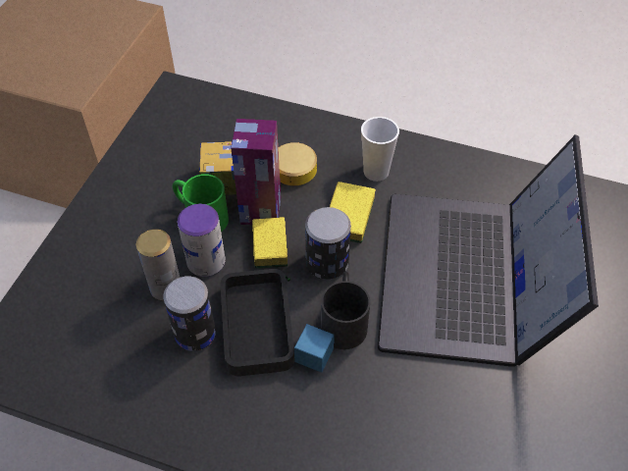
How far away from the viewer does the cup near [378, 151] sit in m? Roughly 1.36 metres
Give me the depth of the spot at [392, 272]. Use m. Roughly 1.30 metres
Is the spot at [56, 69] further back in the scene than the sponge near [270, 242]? Yes
